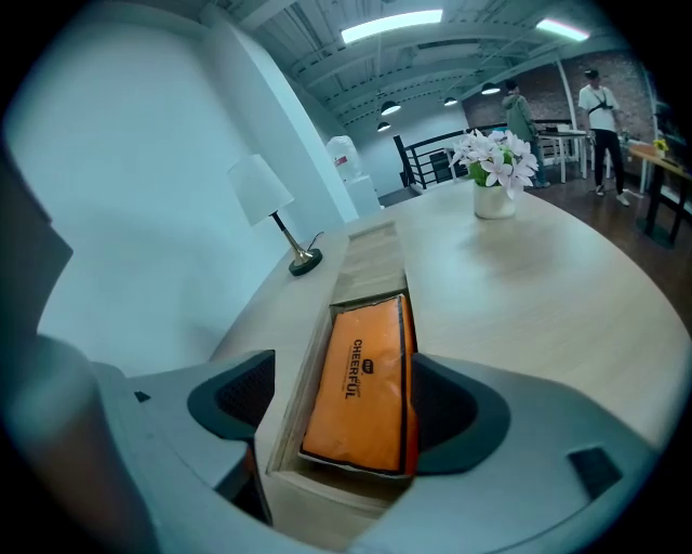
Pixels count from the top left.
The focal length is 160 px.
measured depth of the pack (centimetres) = 12
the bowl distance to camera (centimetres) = Bowl not visible.
